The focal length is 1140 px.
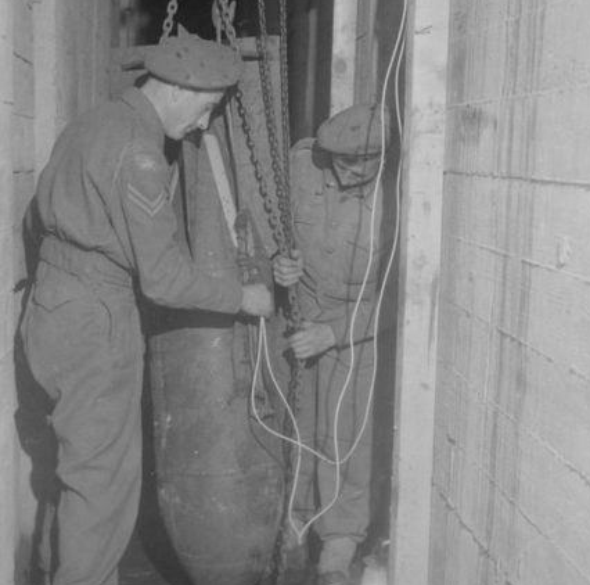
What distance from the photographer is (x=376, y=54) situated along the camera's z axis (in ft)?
14.8

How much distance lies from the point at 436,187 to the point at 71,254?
4.23ft

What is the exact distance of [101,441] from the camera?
3.77m

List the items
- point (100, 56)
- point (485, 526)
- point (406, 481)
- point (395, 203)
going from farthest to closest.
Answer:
1. point (100, 56)
2. point (395, 203)
3. point (406, 481)
4. point (485, 526)

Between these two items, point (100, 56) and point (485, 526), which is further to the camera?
point (100, 56)

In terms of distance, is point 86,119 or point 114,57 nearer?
point 86,119

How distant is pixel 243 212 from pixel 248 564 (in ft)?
4.37

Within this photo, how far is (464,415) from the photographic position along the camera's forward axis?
2946 mm

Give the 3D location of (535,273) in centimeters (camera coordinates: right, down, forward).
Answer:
(49, -4, 234)

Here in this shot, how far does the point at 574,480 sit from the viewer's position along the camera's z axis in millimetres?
2076

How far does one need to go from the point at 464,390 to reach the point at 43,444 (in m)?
1.99

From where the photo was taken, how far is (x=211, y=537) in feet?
13.8

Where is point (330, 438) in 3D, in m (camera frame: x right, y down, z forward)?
(0.15, 0.60, 4.67)

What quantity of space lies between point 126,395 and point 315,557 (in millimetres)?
1531

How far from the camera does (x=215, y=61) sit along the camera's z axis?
391cm

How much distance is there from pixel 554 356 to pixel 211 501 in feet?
7.43

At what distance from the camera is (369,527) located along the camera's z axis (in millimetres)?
4758

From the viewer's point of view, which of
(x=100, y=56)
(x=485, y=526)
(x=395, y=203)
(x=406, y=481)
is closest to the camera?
(x=485, y=526)

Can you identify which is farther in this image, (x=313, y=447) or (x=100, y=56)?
(x=100, y=56)

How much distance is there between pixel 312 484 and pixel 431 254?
1810mm

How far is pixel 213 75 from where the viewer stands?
12.7ft

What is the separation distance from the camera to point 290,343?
14.4ft

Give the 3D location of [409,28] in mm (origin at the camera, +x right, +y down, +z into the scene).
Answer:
(320, -738, 3221)
